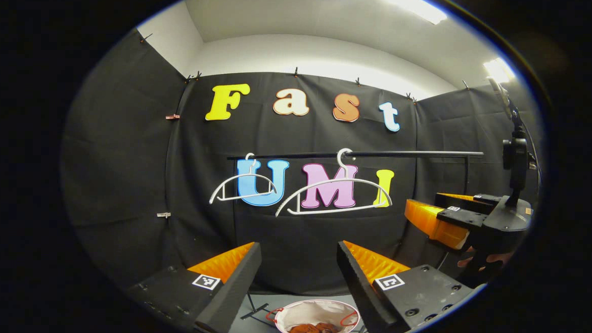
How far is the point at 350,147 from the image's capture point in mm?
1040

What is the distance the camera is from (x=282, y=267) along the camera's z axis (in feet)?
3.07

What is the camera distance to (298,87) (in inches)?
40.89

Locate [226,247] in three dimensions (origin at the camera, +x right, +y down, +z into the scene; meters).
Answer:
(-0.485, 0.637, 0.915)

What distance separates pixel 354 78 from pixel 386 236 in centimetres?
152.3

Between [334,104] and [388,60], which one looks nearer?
[334,104]

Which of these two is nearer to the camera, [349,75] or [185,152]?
[185,152]

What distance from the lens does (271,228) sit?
95.0 cm

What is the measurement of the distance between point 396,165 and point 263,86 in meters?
1.18

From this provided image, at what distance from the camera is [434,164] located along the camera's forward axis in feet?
3.11

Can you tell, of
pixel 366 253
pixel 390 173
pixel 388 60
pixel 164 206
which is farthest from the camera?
pixel 388 60

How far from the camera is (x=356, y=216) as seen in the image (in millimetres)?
1000

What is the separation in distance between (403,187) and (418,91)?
1175mm

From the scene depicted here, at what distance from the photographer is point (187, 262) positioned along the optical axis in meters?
0.81

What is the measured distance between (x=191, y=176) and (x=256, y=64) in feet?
3.63

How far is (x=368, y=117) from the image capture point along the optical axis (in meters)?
1.06

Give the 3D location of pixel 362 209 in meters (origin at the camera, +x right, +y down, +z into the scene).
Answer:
(0.455, 0.333, 1.008)
